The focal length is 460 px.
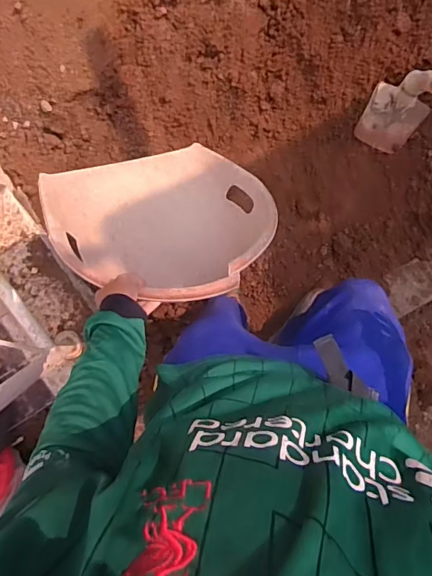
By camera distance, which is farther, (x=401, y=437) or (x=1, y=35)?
(x=1, y=35)

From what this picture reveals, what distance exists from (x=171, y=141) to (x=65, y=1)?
47.6cm

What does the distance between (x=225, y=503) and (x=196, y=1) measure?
1.36m

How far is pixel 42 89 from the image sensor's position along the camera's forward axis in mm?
1354

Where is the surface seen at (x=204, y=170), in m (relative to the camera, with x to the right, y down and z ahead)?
(-0.026, -0.258, 1.017)

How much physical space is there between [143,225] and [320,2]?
0.86 metres

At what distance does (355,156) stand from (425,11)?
0.41m

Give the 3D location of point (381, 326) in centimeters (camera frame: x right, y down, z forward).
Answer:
(27.3, 6.4, 76.1)

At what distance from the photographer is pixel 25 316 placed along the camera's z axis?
3.985 feet

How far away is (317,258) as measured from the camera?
142.0cm

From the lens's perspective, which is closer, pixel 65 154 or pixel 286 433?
pixel 286 433

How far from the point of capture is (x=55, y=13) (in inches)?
51.85

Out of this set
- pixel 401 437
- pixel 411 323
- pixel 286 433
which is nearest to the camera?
pixel 286 433

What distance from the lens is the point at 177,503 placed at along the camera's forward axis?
0.894 ft

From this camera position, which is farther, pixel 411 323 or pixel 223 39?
pixel 411 323

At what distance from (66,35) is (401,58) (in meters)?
0.96

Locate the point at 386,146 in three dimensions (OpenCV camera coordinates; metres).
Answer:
(0.501, -0.414, 1.357)

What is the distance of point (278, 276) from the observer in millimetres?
1425

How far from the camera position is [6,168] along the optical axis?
1386mm

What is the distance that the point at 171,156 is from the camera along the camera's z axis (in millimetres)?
1033

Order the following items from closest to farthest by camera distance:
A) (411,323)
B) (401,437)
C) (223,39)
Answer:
1. (401,437)
2. (223,39)
3. (411,323)

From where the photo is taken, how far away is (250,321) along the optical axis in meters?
1.46

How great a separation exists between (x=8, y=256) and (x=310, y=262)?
0.90 m
